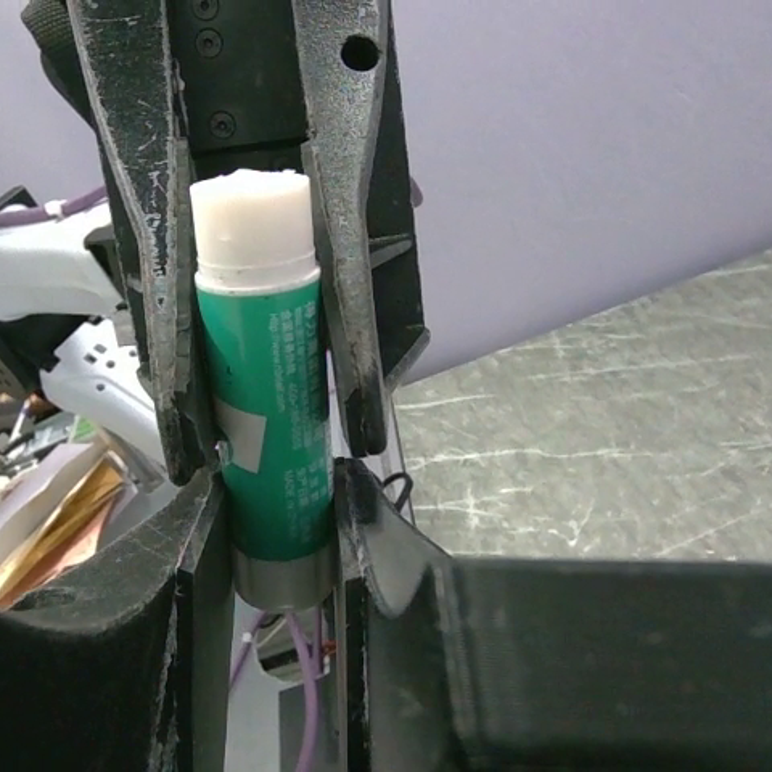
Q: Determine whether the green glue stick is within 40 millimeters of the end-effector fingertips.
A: no
